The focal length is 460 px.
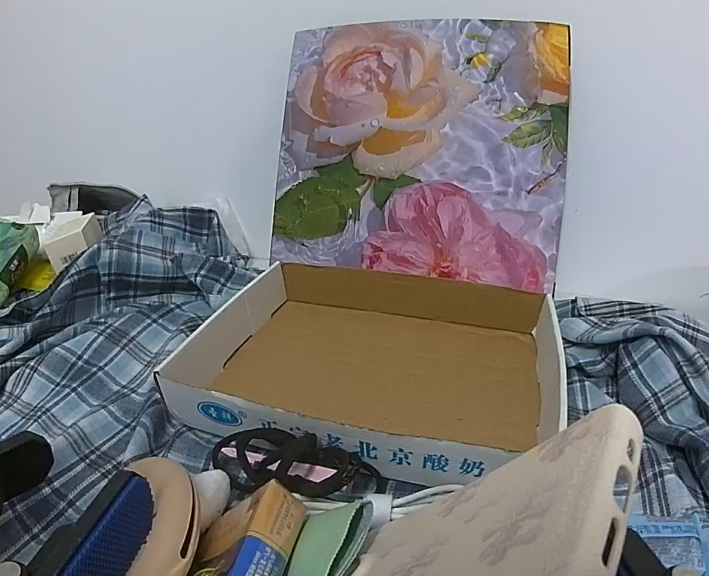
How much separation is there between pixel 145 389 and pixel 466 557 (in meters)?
0.295

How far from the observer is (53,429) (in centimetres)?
26.5

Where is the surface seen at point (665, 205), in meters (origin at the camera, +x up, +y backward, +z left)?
(0.102, -0.423, -0.343)

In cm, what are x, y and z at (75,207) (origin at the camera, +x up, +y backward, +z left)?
(13.7, -62.0, 43.2)

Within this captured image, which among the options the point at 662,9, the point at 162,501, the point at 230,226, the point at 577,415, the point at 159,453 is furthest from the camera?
the point at 230,226

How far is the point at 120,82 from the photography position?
603 millimetres

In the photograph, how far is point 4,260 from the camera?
1.413 ft

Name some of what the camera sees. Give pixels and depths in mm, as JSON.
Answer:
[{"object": "beige patterned phone case", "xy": [495, 531], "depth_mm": 95}, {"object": "green pouch", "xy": [320, 562], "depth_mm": 141}, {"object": "empty cardboard box", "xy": [344, 435], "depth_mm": 230}]

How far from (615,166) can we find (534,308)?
0.710 feet

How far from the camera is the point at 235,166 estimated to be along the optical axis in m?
0.590

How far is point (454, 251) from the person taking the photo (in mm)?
425

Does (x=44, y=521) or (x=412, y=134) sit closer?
(x=44, y=521)

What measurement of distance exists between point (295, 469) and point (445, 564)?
0.148 metres

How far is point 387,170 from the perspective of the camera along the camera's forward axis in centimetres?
44.6

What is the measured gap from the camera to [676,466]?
22.2cm

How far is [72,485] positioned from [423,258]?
351 mm

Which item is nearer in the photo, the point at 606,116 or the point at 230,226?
the point at 606,116

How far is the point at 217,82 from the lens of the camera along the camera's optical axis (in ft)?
1.817
